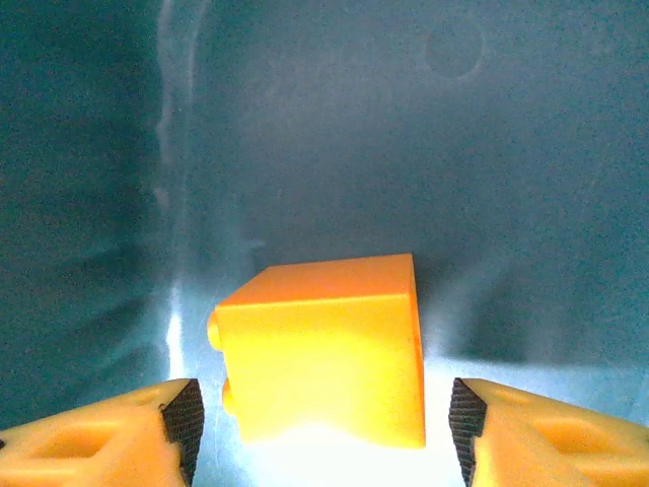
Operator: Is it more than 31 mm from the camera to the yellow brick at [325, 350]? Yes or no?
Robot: Yes
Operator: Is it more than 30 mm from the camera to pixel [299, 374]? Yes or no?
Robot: Yes
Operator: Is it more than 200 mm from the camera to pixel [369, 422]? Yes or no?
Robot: No
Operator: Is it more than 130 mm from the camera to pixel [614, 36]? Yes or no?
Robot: No
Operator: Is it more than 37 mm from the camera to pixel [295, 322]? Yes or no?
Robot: Yes
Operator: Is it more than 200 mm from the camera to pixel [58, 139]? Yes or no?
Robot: No
